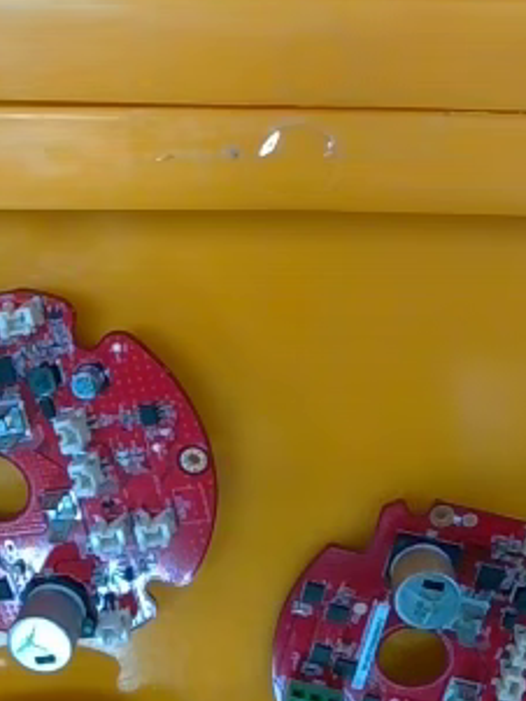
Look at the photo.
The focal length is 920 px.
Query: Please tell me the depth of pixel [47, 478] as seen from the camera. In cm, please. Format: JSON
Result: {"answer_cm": 21.2}
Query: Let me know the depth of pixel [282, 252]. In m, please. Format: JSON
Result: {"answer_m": 0.212}
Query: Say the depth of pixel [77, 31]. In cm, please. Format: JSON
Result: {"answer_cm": 13.3}
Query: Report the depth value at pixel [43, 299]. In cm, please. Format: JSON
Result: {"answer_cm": 19.8}
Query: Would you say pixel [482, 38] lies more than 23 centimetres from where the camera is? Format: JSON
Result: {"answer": false}
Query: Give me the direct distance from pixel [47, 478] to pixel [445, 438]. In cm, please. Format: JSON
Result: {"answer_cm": 9.9}
